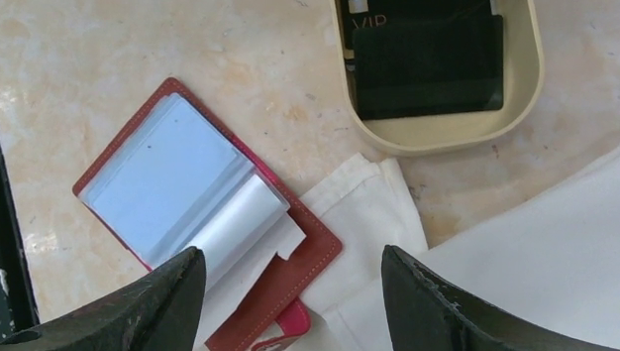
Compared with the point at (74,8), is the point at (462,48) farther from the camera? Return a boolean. False
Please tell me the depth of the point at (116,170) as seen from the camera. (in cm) ~27.7 centimetres
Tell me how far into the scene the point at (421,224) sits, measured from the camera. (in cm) ~26.0 centimetres
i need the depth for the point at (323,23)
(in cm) ~27.7 centimetres
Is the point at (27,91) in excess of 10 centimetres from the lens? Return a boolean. True
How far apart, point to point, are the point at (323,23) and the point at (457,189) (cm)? ~13.3 centimetres
